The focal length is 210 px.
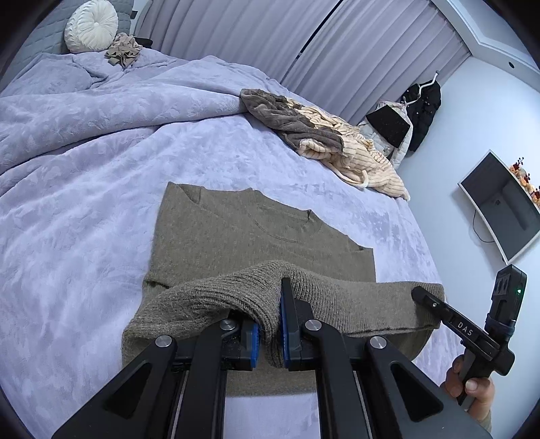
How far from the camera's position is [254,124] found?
62.7cm

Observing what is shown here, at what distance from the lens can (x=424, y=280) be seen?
0.530m

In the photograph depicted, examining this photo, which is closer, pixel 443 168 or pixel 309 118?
pixel 309 118

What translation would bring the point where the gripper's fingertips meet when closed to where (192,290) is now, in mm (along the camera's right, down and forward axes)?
(-41, -4, -32)

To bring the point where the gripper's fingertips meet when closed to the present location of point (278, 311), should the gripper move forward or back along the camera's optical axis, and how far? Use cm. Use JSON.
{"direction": "back", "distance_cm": 3.7}

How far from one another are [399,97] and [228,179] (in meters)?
2.080

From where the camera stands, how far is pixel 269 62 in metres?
1.277

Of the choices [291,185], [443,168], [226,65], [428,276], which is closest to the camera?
[291,185]

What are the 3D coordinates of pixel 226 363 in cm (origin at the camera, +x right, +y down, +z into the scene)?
(-1.6, 4.9, 6.4)

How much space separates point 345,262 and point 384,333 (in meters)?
0.239

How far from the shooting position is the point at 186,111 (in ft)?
1.438

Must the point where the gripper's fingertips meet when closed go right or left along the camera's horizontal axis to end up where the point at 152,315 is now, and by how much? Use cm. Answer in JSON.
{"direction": "left", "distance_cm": 6.7}

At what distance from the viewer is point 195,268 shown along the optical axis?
0.252m

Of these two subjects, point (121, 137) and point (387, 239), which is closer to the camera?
point (121, 137)

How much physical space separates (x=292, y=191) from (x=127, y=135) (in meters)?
0.392

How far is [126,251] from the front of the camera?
22.4 centimetres

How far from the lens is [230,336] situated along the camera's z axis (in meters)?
0.074

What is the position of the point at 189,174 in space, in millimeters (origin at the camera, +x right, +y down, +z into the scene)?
(-154, -106, 359)

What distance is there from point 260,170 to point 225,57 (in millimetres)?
1513

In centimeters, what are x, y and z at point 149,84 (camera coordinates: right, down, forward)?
(-33.9, -40.5, 39.5)

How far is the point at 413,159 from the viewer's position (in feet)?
5.165

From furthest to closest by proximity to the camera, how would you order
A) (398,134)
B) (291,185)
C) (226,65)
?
(398,134)
(226,65)
(291,185)

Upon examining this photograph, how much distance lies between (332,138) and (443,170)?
4.709 feet

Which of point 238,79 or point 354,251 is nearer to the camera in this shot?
point 354,251

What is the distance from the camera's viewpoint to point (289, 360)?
0.064m

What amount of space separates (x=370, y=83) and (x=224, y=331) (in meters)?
2.078

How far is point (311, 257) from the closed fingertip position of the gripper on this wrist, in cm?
25.3
